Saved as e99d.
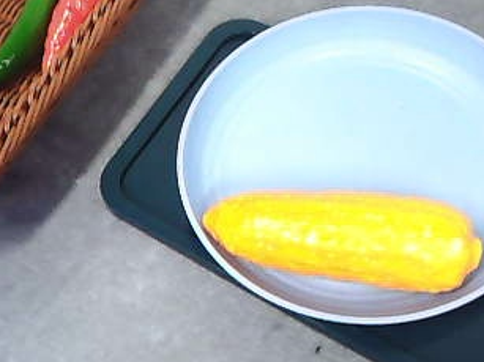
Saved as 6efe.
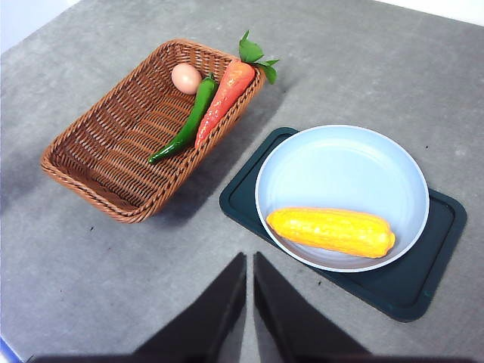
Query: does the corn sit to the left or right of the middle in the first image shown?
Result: right
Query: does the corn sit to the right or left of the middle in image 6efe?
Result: right
